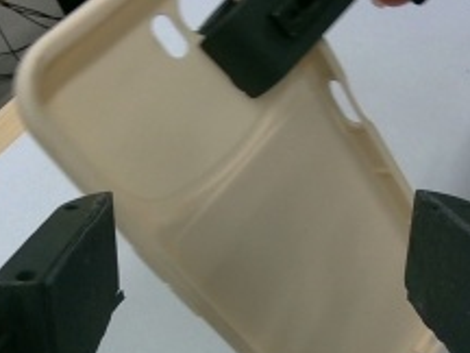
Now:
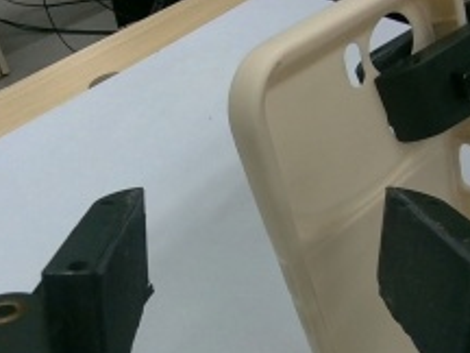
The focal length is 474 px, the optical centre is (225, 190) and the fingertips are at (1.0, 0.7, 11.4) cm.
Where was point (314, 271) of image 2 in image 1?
[187, 254]
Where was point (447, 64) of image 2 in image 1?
[259, 7]
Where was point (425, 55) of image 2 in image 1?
[240, 4]
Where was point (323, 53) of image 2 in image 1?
[119, 34]
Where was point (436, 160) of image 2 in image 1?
[307, 104]
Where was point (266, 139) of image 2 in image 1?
[63, 145]
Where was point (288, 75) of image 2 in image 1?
[77, 68]
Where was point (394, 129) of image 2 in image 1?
[241, 87]
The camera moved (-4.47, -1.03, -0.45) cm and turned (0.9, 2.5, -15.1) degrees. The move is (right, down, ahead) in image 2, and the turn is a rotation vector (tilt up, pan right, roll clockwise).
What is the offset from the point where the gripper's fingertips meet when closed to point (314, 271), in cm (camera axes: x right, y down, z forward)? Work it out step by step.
In image 1: (187, 254)
Lens distortion: small
Without the rotation = (187, 254) rotated by (-0.9, -2.5, 15.1) degrees = (150, 247)
Parallax in x = 150 - 314 = -164 px
Pixels from centre = 150 - 225 = -75 px
Depth = (focal length * move right - pixels from centre * move ahead) / parallax = (474 * (-4.47) - (-75) * (-0.45)) / (-164) = (-2118.78 - 33.75) / (-164) = -2152.53 / (-164) = 13.1 cm
Right of the camera = (x - centre x) * depth / focal length = (314 - 225) * 13.1 / 474 = 2.5 cm
Down from the camera = (y - centre y) * depth / focal length = (271 - 190) * 13.1 / 474 = 2.2 cm
Offset = (right, down, depth) - fingertips = (2.5, 2.2, 13.1) - (1.0, 0.7, 11.4) = (1.5, 1.5, 1.7) cm
Is that point where the fingertips would close? no
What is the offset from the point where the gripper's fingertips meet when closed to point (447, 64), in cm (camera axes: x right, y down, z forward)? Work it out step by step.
In image 1: (259, 7)
Lens distortion: small
Without the rotation = (259, 7) rotated by (-0.9, -2.5, 15.1) degrees = (283, 28)
Parallax in x = 283 - 447 = -164 px
Pixels from centre = 283 - 225 = 58 px
Depth = (focal length * move right - pixels from centre * move ahead) / parallax = (474 * (-4.47) - 58 * (-0.45)) / (-164) = (-2118.78 - (-26.1)) / (-164) = -2092.68 / (-164) = 12.8 cm
Right of the camera = (x - centre x) * depth / focal length = (447 - 225) * 12.8 / 474 = 6.0 cm
Down from the camera = (y - centre y) * depth / focal length = (64 - 190) * 12.8 / 474 = -3.4 cm
Offset = (right, down, depth) - fingertips = (6.0, -3.4, 12.8) - (1.0, 0.7, 11.4) = (5.0, -4.1, 1.4) cm
Is that point where the fingertips would close? no
